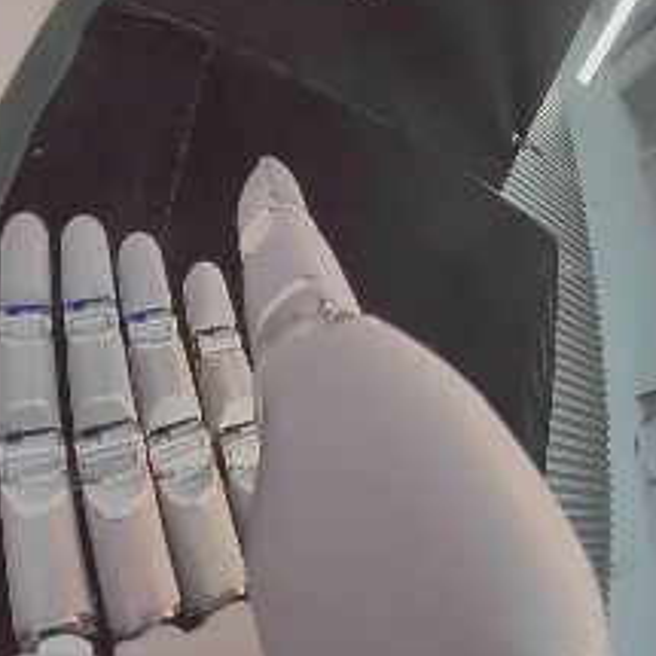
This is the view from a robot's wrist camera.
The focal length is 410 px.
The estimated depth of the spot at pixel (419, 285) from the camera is 0.96 metres.
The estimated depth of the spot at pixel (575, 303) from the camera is 1.45 metres.
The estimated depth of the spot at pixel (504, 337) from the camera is 1.07 metres.
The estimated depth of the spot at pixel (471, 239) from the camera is 1.07 metres.
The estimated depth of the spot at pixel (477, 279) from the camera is 1.05 metres.
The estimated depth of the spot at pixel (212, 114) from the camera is 0.80 metres.
